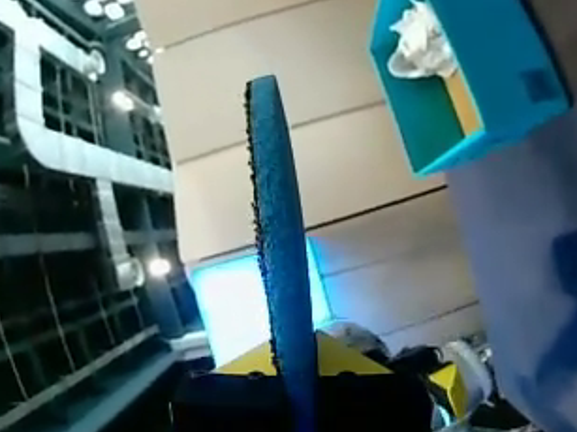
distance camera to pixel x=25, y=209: 460.0 cm
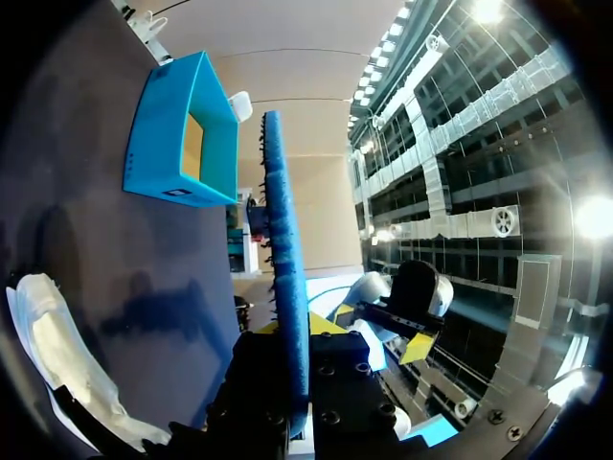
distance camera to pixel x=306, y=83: 173.4 cm
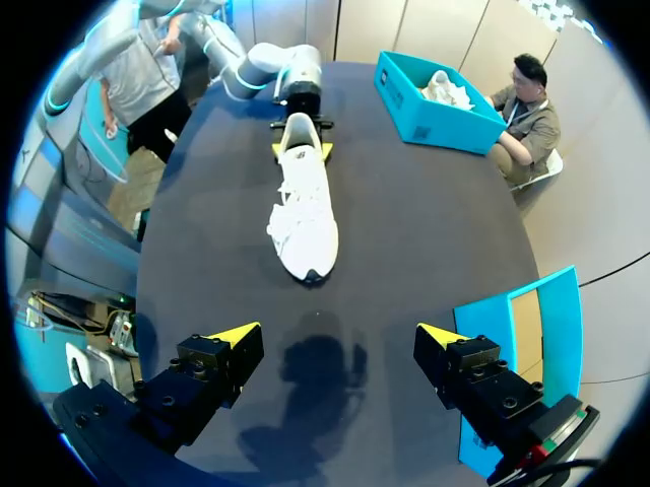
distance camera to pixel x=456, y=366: 6.7 cm
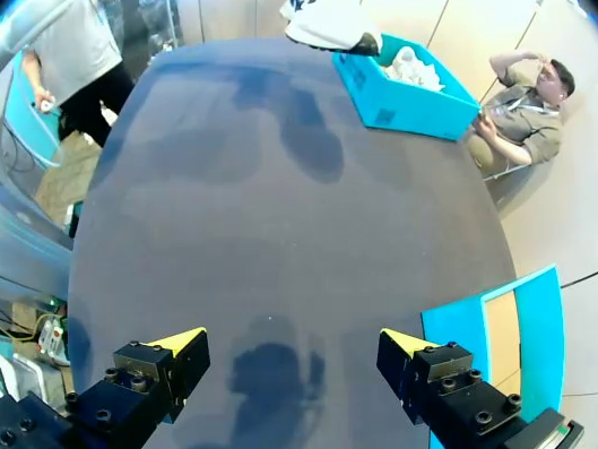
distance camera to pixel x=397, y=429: 25.0 cm
